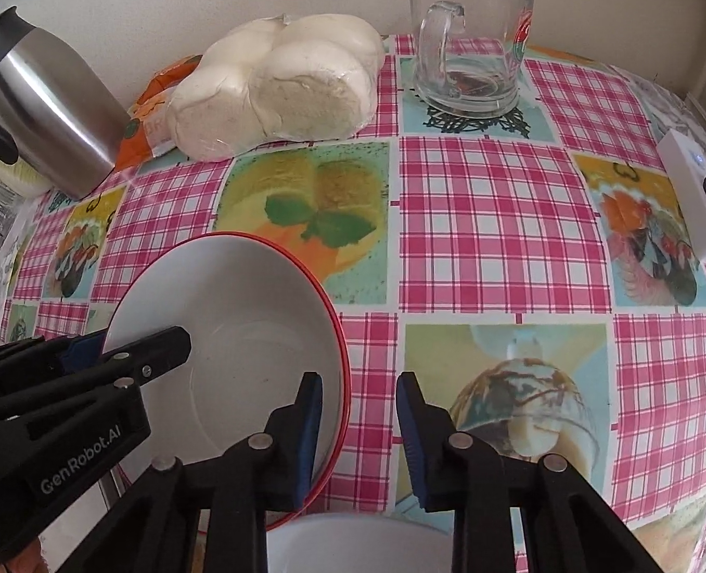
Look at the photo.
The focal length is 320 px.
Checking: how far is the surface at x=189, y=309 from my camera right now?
14.0 centimeters
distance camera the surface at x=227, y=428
14.4 centimeters
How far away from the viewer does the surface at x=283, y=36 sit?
16.9 centimeters
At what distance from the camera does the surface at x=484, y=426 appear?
13.0 centimeters
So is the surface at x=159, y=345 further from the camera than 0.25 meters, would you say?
nope
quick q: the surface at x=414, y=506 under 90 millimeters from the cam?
nope
